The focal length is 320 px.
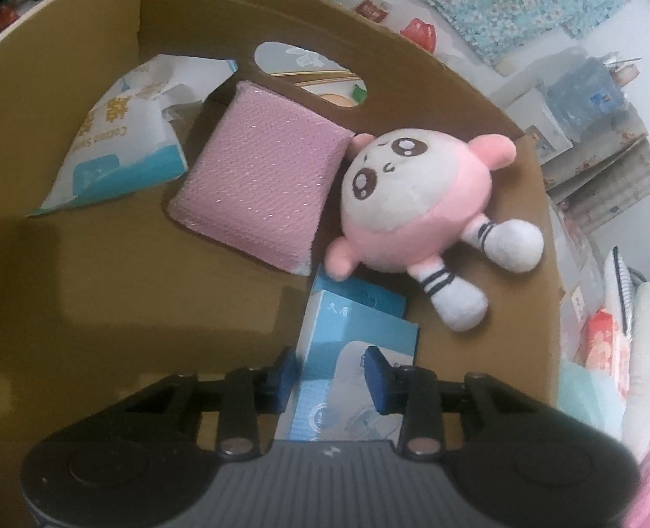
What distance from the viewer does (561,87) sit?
1.001 meters

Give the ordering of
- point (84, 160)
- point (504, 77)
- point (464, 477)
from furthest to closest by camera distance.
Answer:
point (504, 77), point (84, 160), point (464, 477)

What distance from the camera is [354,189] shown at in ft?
0.596

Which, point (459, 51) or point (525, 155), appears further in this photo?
point (459, 51)

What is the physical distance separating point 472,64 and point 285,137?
1583 mm

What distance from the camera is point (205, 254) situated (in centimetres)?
17.0

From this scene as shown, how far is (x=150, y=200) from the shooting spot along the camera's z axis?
0.537 feet

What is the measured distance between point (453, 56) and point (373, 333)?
161.4 cm

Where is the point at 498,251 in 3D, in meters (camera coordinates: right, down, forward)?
(0.088, -0.007, 0.143)

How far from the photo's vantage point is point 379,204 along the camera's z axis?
16.8cm

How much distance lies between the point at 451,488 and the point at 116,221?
190 mm

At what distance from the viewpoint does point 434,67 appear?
0.147 m

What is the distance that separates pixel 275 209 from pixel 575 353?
1.476 ft

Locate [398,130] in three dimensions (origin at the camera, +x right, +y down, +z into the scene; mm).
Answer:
(46, -84, 183)

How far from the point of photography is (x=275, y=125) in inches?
6.94

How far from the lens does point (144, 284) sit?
0.493 feet

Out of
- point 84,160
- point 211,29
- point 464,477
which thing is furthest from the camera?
point 211,29

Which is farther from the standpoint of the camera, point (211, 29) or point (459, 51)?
point (459, 51)

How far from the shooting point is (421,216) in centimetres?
15.9

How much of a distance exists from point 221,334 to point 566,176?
1.829m

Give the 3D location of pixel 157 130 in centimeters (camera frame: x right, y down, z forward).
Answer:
(-7.8, -6.3, 12.3)

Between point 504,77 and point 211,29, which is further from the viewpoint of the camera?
point 504,77

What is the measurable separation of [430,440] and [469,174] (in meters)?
0.140
